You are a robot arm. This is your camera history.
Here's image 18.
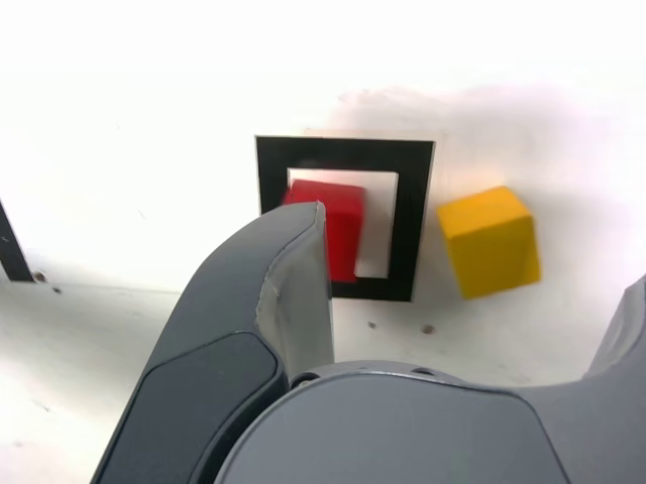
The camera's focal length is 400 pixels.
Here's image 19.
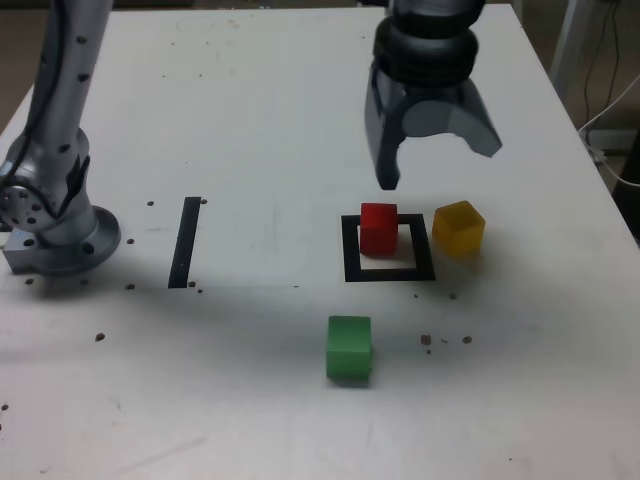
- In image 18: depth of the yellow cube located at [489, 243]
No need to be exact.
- It's 8 inches away.
